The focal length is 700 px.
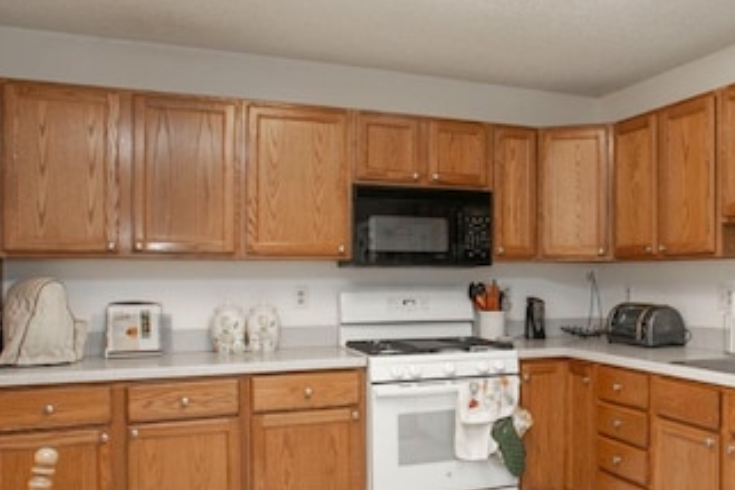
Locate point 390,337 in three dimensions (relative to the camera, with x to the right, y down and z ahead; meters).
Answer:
(0.14, 0.52, 3.95)

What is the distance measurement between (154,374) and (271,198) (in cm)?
99

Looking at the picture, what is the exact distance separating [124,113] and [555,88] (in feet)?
8.03

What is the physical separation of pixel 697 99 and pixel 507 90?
1421 mm

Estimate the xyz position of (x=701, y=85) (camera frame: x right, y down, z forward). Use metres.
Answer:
(1.78, -0.86, 3.51)

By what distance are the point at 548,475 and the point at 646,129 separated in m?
1.91

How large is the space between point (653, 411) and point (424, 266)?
1441 millimetres

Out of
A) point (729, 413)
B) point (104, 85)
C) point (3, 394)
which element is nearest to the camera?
point (729, 413)

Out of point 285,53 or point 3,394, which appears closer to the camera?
point 3,394

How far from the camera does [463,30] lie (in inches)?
132

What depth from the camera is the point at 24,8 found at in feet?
11.3

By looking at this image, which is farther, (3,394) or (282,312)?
(282,312)

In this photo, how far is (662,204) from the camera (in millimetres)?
3382

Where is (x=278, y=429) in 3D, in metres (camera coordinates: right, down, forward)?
(-0.39, 0.84, 3.27)

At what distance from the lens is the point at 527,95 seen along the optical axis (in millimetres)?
4398

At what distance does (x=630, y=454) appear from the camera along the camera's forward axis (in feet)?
10.2

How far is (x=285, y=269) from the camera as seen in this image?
3.91 m

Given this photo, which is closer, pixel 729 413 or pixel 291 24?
pixel 729 413

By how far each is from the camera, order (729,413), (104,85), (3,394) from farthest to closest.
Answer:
(104,85), (3,394), (729,413)

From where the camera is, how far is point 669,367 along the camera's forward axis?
282 cm

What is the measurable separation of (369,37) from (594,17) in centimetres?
110

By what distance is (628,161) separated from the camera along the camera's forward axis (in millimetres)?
3682

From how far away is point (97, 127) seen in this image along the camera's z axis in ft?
11.3
